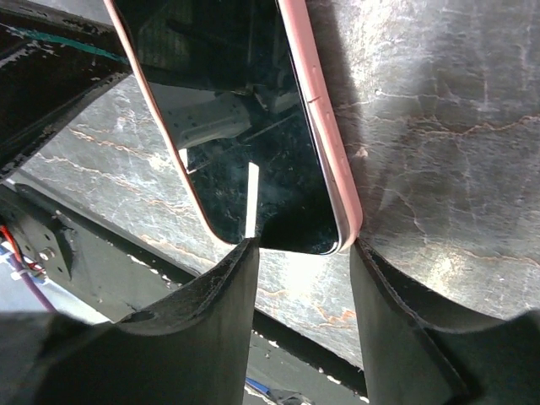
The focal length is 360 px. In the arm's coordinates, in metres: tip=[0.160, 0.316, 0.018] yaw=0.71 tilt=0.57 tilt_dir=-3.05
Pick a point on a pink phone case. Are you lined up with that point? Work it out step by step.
Pink phone case: pixel (326, 137)
Spot straight below the gripper: (303, 246)
Offset right in the image ≈ 0.009 m
Offset up in the image ≈ 0.049 m
Image right, in the arm's axes = (cos(yaw), sin(yaw)) = (cos(0.71), sin(0.71)) = (0.758, 0.652)
Image up, in the arm's axes = (-sin(yaw), cos(yaw)) = (-0.652, 0.758)
Move = offset right · image right + offset up · image up = 0.009 · (0.758, 0.652) + 0.049 · (-0.652, 0.758) = (-0.025, 0.043) m
New position = tip + move = (0.160, 0.316) + (-0.025, 0.043) = (0.135, 0.359) m
Distance to move = √((-0.025)² + 0.043²) = 0.050 m
Lined up (within 0.02 m)? 0.050 ≥ 0.02, so no
